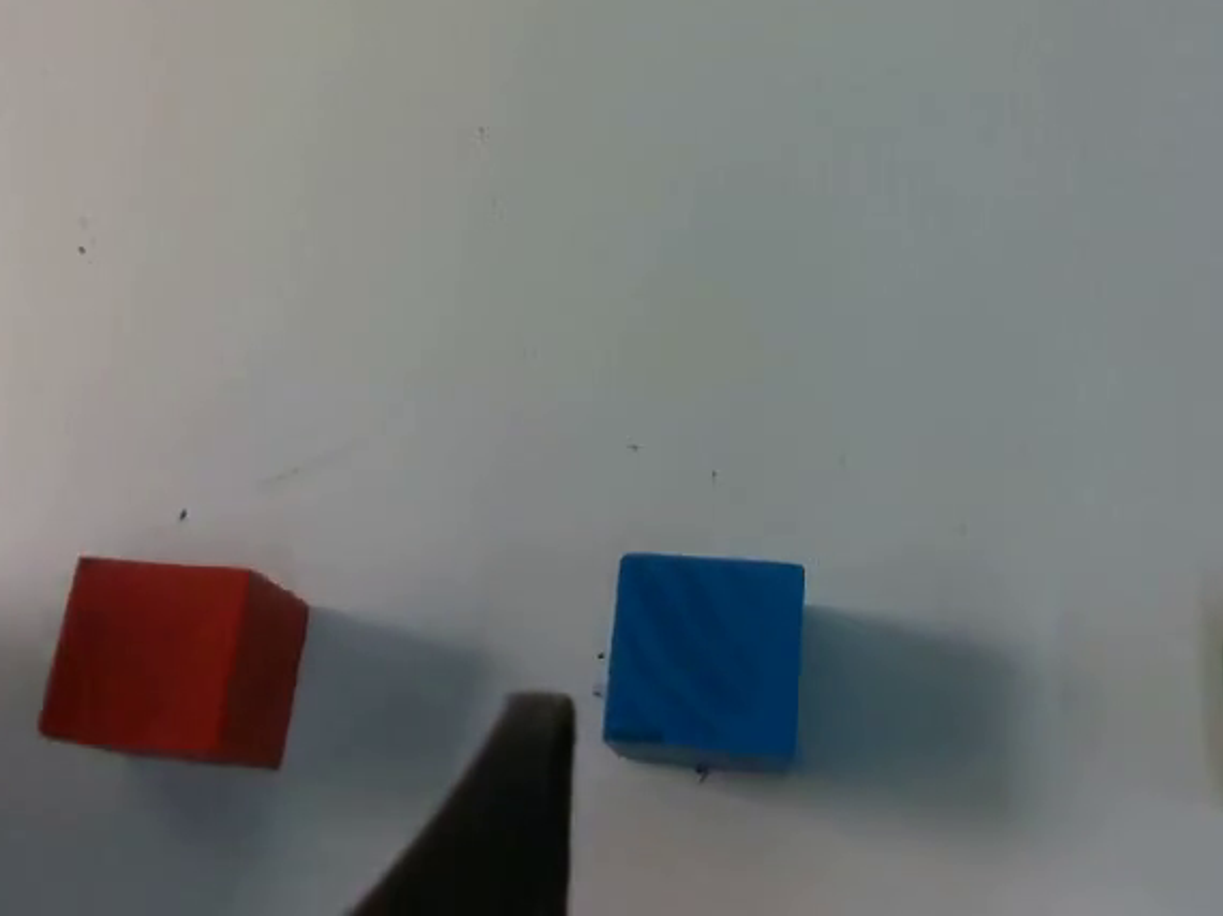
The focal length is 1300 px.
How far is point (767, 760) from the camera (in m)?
0.34
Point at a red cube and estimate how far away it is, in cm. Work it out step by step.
Position in the image: (172, 661)
Edges: (58, 638), (296, 681)
Size in the image = √((296 - 58)² + (681 - 638)²) = 242 px
True size ≈ 6.7 cm
Depth = focal length · true size / size in the image = 1300 · 6.7 / 242 = 36.0 cm
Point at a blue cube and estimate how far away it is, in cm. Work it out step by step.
Position in the image: (709, 661)
Edges: (607, 659), (800, 670)
Size in the image = √((800 - 607)² + (670 - 659)²) = 193 px
True size ≈ 4.9 cm
Depth = focal length · true size / size in the image = 1300 · 4.9 / 193 = 33.0 cm
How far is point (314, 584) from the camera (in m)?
0.41
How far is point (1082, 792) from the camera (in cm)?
36.2
